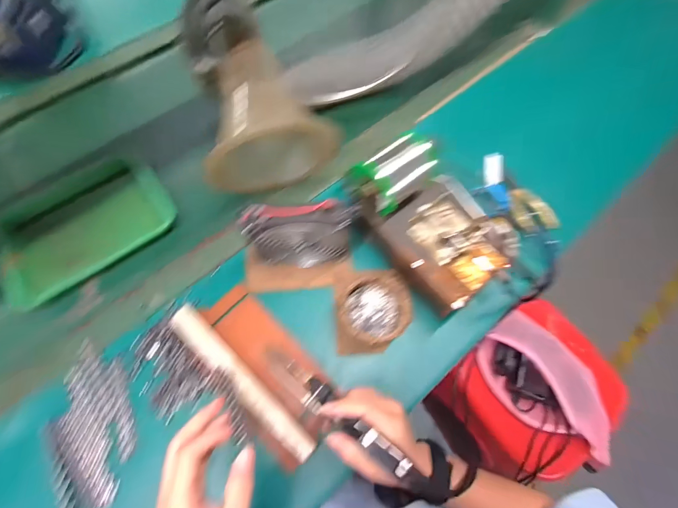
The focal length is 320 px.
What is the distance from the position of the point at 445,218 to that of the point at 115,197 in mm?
481

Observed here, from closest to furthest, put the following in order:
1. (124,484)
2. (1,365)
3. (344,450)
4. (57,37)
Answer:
(344,450)
(124,484)
(1,365)
(57,37)

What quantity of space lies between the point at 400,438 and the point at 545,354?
18.43 inches

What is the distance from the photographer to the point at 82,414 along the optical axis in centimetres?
37.4

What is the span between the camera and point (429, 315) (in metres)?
0.423

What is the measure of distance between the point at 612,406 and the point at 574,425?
123 mm

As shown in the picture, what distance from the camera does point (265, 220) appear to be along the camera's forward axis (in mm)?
350

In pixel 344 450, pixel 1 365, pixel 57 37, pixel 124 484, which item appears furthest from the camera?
pixel 57 37

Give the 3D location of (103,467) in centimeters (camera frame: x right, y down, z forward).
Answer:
(-25.7, 23.4, 35.4)

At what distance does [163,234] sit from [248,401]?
0.909ft

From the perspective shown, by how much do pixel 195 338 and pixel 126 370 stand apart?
0.104 meters

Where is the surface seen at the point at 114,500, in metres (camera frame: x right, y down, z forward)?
(-0.239, 0.262, 0.344)

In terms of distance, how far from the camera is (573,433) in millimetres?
589

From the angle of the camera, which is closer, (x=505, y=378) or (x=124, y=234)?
(x=124, y=234)

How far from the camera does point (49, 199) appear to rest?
47.6 cm

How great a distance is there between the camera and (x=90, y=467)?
1.156ft

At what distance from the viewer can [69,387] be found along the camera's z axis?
0.385 m

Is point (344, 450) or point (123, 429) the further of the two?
point (123, 429)

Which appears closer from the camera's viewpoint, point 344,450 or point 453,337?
point 344,450

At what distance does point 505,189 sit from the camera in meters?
0.476

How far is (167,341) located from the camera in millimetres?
402

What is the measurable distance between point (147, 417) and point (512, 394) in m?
0.615

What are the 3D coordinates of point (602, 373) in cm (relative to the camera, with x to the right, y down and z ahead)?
(53.4, 24.2, 65.7)
